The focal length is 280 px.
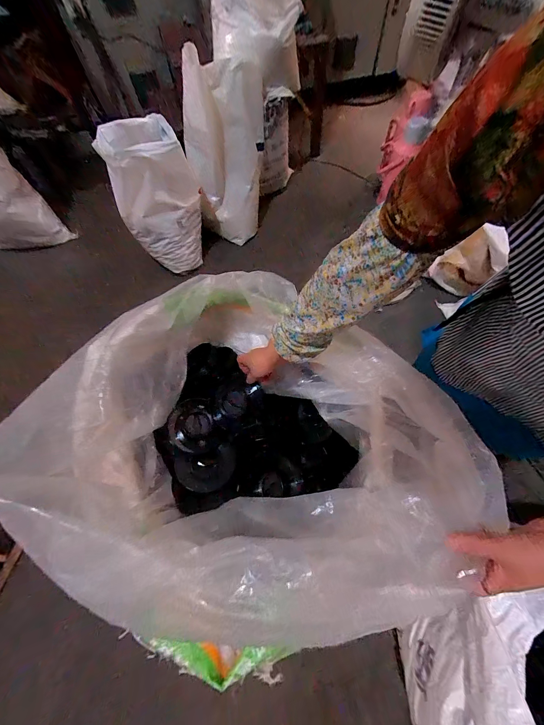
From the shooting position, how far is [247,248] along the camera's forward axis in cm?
174.3

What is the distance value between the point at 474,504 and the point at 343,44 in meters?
2.619

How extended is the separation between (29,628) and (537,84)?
1892 mm

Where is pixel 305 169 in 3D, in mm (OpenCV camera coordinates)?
(217, -1261, 1845)

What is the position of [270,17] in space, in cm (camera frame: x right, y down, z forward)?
(-0.6, -148.4, 121.4)

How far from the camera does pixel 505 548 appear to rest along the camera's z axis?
0.316m

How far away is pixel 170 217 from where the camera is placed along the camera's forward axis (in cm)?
129.7

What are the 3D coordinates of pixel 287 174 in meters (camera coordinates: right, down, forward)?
(0.092, -1.148, 1.726)

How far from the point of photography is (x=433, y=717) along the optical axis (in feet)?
1.674

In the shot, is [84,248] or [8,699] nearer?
[8,699]

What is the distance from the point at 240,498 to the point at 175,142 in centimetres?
135.1

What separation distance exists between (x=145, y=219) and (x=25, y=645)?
176.7 cm

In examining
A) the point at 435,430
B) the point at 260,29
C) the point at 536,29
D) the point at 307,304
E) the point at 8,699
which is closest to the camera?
the point at 536,29

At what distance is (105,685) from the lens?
1054 millimetres

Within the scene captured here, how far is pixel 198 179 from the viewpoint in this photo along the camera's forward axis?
138.9 centimetres

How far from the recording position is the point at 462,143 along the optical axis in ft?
0.676

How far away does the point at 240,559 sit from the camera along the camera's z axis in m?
0.323

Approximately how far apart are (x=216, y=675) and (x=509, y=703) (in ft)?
1.446

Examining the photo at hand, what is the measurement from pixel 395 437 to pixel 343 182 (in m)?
2.065

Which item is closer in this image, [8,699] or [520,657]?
[520,657]

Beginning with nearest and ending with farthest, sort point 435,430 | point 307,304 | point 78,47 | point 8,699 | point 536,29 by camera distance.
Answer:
1. point 536,29
2. point 307,304
3. point 435,430
4. point 8,699
5. point 78,47

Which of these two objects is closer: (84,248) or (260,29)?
(260,29)

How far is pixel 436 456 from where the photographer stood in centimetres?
48.2
